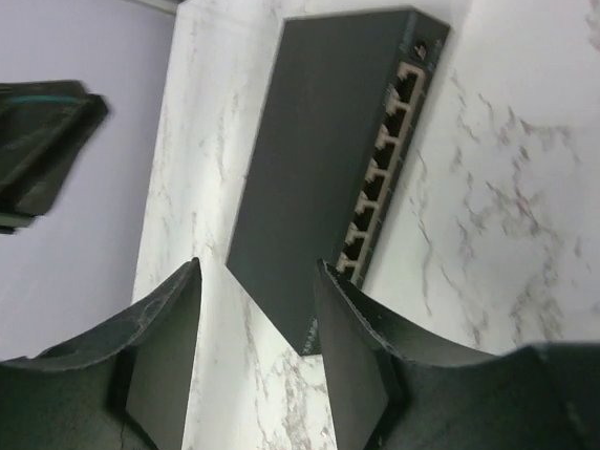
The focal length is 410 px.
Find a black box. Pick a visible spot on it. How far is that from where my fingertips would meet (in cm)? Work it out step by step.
Where the fingertips would meet: pixel (257, 271), depth ≈ 14.9 cm
Black box: pixel (351, 77), depth ≈ 18.2 cm
Ahead = object depth − fingertip depth = 18.2 − 14.9 = 3.3 cm
Right of the fingertips ≈ 4.2 cm
Down from the fingertips ≈ -8.2 cm
Total distance = √(ahead² + right² + down²) = √(3.3² + 4.2² + (-8.2)²) = 9.8 cm
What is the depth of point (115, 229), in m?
0.620
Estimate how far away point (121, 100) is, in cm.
57.1
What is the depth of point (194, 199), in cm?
41.4
